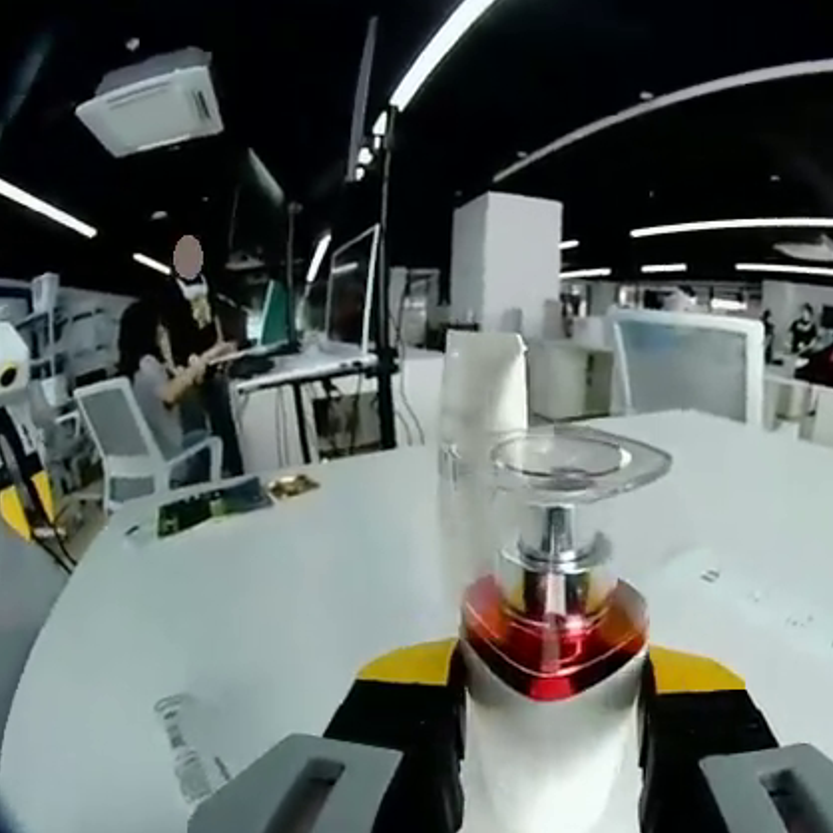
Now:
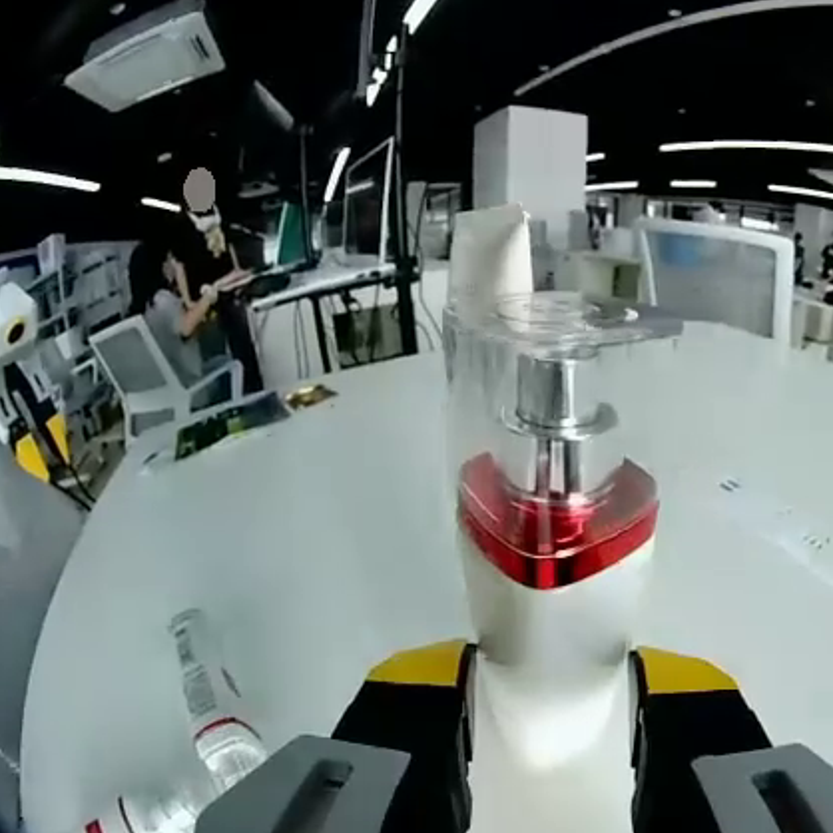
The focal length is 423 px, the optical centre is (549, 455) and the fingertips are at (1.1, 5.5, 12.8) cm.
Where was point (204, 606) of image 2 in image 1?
[192, 691]
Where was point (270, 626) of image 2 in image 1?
[260, 716]
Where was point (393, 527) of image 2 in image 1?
[380, 623]
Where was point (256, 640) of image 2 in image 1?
[245, 726]
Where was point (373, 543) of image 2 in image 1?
[360, 638]
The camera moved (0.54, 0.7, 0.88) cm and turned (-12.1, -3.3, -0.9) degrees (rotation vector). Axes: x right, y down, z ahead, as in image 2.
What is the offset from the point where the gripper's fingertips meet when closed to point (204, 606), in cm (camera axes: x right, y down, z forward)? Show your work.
In image 1: (192, 691)
Lens distortion: too large to triangulate
Depth by eye ≈ 18.3 cm
Right of the camera ≈ -21.4 cm
Down from the camera ≈ 9.4 cm
Offset = (right, down, depth) − fingertips = (-21.4, 9.4, 18.3) − (1.1, 5.5, 12.8) = (-22.5, 3.9, 5.5) cm
Would closing now pinch that exact spot? no
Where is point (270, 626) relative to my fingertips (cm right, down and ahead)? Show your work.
In image 1: (260, 716)
Lens distortion: too large to triangulate
Depth by eye ≈ 18.3 cm
Right of the camera ≈ -15.6 cm
Down from the camera ≈ 9.6 cm
Offset = (right, down, depth) − fingertips = (-15.6, 9.6, 18.3) − (1.1, 5.5, 12.8) = (-16.7, 4.1, 5.5) cm
Would closing now pinch that exact spot? no
